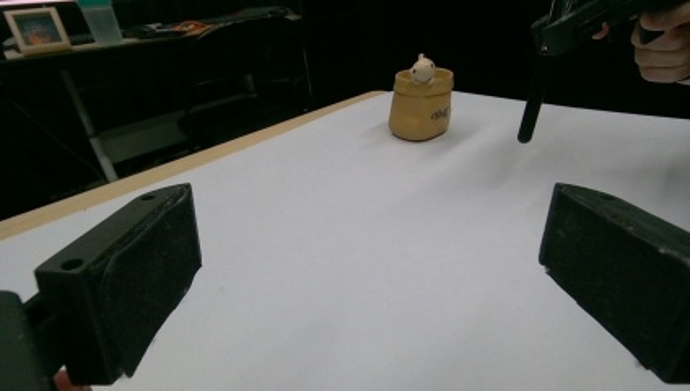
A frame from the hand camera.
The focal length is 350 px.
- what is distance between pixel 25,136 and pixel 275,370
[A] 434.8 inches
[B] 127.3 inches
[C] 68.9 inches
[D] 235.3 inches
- C
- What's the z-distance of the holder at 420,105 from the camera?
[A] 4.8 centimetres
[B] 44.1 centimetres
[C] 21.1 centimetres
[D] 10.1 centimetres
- B
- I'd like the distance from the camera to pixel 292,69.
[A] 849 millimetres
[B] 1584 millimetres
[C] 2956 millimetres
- B
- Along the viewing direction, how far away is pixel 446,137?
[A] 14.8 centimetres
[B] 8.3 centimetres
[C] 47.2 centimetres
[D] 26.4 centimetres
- C
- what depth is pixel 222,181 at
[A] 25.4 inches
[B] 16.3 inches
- B
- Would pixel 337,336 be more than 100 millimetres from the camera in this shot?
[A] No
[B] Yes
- B
